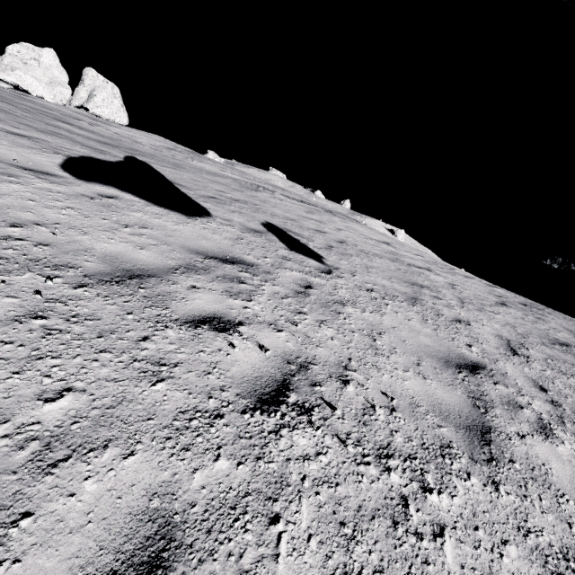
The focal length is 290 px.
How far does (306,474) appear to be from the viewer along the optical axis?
1.90m

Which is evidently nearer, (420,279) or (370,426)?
(370,426)

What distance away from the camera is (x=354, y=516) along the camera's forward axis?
1.77 m

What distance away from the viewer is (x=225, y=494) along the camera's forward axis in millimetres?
1621

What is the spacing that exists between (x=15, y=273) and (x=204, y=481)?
2.55 metres

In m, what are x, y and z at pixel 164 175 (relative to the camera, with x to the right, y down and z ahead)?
(-4.13, -3.77, 9.69)

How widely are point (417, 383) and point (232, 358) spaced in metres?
2.26

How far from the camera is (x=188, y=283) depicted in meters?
3.62

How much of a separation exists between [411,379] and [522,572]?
1.78 metres

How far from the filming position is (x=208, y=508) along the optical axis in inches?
60.3

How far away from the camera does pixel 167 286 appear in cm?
338

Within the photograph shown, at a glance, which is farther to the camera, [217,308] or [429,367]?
[429,367]

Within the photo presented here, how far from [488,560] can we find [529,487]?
1.12 m

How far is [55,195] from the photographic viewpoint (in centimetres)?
457

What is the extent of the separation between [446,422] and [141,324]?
3.15m

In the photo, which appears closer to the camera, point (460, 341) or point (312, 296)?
point (312, 296)

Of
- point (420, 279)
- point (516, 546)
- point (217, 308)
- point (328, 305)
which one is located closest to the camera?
point (516, 546)

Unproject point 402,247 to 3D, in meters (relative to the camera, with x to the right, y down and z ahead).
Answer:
(5.99, -2.09, 15.03)

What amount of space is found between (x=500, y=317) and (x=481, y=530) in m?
7.91

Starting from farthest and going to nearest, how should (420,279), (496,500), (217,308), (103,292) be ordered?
(420,279) → (217,308) → (103,292) → (496,500)

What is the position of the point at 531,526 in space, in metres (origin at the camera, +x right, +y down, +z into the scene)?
(1.84, 1.80, 2.17)

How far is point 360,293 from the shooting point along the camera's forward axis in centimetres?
577

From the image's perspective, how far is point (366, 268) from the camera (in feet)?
26.0
